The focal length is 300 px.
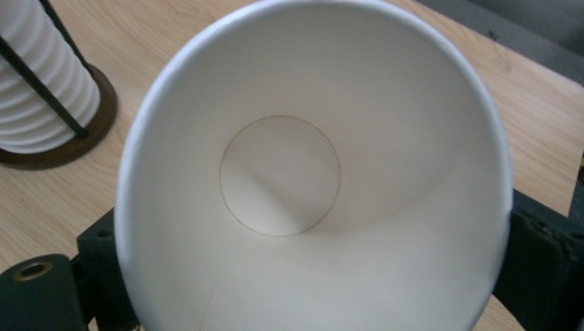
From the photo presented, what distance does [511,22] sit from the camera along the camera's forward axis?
4.282 feet

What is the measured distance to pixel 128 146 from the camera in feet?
0.187

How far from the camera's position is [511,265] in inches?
2.75

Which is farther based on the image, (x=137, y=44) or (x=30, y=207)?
(x=137, y=44)

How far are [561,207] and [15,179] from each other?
0.452m

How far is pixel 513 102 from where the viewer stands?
1.025ft

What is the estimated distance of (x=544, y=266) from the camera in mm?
61

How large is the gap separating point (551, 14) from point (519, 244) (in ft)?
6.013

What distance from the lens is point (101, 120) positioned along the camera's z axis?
0.244 meters

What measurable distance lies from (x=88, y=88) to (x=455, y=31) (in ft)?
1.270

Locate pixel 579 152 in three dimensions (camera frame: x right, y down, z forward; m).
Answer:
(0.283, -0.013, 0.293)

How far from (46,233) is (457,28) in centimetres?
45.6

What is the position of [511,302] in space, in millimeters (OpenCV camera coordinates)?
(52, 33, 71)

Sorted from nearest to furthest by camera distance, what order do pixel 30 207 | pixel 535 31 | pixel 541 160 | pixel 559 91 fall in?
pixel 30 207 < pixel 541 160 < pixel 559 91 < pixel 535 31

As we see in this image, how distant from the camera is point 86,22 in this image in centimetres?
30.2

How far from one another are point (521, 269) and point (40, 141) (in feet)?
0.921

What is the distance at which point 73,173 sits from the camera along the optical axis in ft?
0.767

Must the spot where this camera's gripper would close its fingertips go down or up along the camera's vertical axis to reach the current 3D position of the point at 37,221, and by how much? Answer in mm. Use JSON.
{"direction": "down", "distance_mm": 34}

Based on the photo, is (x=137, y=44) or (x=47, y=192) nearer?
(x=47, y=192)

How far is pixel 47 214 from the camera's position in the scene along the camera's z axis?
218 millimetres

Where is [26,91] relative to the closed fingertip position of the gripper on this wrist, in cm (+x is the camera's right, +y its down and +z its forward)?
(-17.1, -5.1, 7.0)

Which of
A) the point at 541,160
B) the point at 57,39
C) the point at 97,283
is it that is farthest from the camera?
the point at 541,160

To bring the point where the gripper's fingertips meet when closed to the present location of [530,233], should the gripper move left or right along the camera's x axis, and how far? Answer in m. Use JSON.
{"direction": "right", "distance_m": 0.043}

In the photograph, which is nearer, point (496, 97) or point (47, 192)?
point (47, 192)

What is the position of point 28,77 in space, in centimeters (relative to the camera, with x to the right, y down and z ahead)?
(-15.4, -5.1, 17.4)

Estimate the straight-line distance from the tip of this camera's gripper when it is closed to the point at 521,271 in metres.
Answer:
0.065
